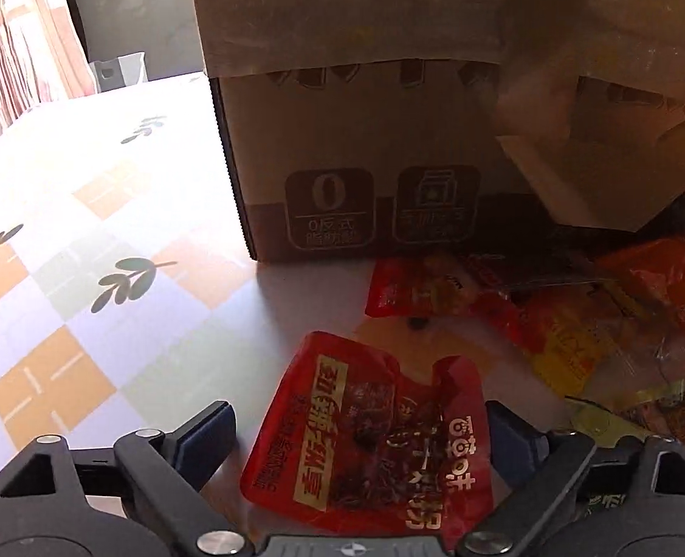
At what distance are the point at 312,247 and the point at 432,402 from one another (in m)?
0.09

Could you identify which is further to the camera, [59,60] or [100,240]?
[59,60]

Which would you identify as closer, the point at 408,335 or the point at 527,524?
the point at 527,524

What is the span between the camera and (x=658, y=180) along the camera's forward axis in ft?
0.40

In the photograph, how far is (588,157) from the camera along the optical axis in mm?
131

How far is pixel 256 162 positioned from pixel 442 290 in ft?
0.31

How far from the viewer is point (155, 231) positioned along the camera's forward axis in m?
0.24

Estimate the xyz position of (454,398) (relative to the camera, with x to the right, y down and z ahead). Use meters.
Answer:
(0.037, 0.040, 0.145)

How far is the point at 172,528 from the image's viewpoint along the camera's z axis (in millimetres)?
62

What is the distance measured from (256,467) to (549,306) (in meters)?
0.14

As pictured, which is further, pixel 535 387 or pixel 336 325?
pixel 336 325

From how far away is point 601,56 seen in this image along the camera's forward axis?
0.425ft

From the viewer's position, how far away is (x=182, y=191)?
26.1 centimetres

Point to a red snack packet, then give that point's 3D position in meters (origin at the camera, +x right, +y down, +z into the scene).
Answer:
[370,456], at (0.009, 0.056, 0.137)

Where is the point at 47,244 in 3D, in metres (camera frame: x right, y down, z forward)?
(-0.181, -0.023, 0.237)

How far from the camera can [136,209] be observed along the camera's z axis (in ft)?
0.83

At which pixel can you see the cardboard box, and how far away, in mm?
(425, 72), 144 mm

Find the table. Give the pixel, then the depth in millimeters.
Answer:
[30, 286], 215 millimeters

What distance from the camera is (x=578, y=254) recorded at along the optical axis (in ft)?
0.68

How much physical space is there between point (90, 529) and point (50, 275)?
20.9 cm
